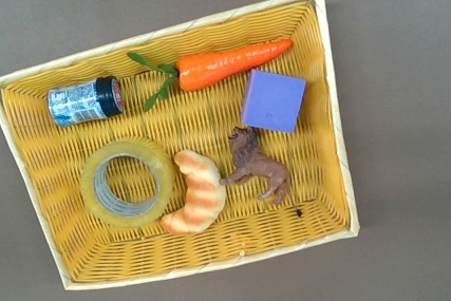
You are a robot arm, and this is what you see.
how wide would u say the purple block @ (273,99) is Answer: Probably around 64 mm.
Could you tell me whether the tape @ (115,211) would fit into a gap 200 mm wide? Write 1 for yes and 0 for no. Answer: 1
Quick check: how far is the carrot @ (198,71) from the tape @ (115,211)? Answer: That's roughly 203 mm.
